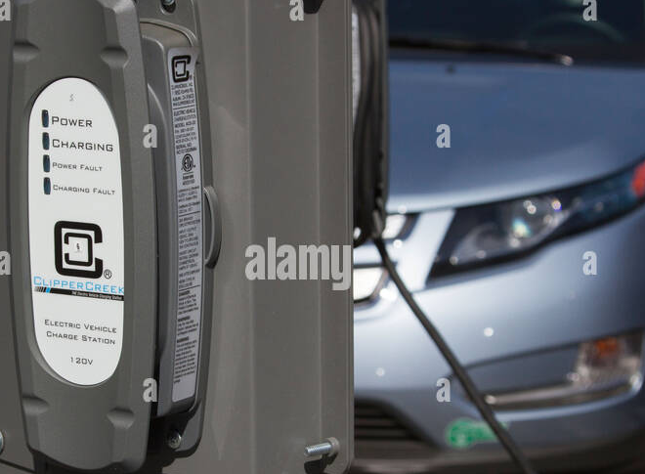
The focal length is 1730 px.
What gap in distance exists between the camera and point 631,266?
162 inches

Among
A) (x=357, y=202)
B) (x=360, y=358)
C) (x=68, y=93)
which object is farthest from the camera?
(x=360, y=358)

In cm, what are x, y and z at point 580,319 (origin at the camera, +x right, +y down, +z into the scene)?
(60, 19, 402)

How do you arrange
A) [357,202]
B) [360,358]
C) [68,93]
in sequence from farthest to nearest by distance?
[360,358], [357,202], [68,93]

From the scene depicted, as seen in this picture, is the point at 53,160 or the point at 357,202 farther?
the point at 357,202

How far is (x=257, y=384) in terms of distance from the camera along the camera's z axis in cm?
173

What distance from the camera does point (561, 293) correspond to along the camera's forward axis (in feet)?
13.2

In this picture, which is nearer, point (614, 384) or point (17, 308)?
point (17, 308)

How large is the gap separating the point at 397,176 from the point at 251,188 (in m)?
2.46

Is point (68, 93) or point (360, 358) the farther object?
point (360, 358)

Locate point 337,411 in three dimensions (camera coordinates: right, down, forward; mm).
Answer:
(16, 182, 1790)

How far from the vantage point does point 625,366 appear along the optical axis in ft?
13.5

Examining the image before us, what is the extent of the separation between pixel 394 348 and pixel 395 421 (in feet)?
0.56

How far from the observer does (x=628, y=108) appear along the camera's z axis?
14.6 feet

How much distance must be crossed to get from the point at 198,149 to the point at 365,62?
3.72ft

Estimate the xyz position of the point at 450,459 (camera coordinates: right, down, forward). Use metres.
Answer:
(0.29, 0.51, 3.97)

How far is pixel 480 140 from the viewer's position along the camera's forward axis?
4.24m

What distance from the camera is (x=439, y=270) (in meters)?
4.00

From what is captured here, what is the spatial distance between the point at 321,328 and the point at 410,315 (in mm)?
2211

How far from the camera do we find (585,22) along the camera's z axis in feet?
16.5

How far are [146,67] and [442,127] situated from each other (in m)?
2.69

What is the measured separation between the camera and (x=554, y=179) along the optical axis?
4.12 m

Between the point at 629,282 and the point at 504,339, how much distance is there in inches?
14.5
